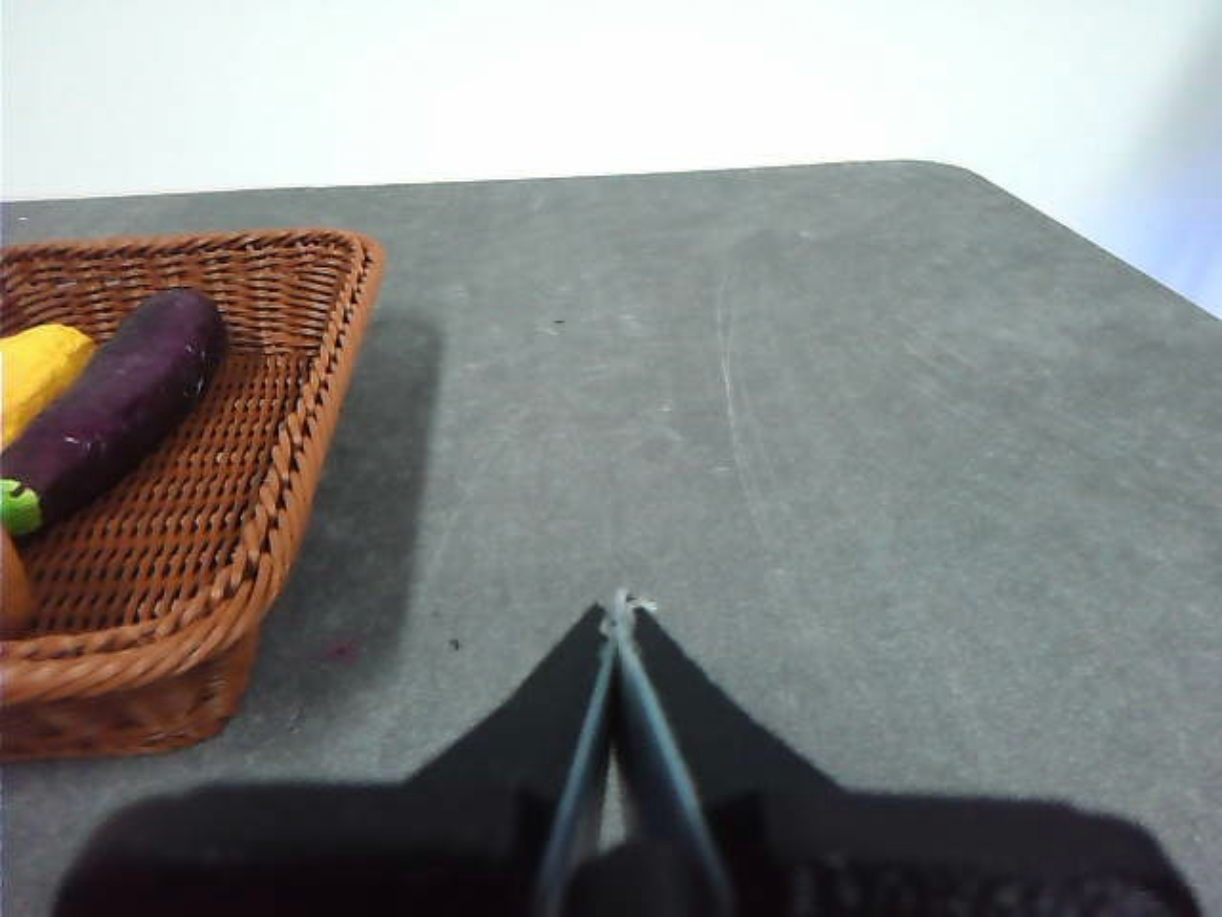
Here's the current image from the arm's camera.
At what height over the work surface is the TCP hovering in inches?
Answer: approx. 4.6 inches
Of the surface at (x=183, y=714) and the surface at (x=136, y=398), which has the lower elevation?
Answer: the surface at (x=183, y=714)
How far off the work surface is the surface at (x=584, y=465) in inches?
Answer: approx. 0.0 inches
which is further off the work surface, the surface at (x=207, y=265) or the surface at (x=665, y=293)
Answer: the surface at (x=207, y=265)
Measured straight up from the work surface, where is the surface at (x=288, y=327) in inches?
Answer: approx. 1.0 inches
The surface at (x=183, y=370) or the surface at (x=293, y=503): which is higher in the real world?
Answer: the surface at (x=293, y=503)
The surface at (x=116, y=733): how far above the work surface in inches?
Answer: approx. 0.6 inches
